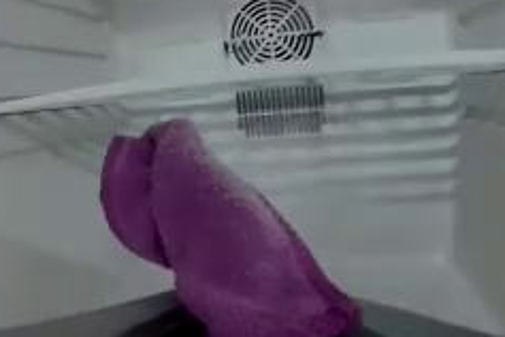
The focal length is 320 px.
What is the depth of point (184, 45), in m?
0.32
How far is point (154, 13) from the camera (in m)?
0.32
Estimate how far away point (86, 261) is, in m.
0.26
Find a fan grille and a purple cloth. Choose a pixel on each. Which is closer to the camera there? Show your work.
Fan grille: pixel (271, 30), depth ≈ 29.9 cm
Purple cloth: pixel (248, 276), depth ≈ 8.2 cm
Comparison: 8.2 < 29.9
Closer: purple cloth
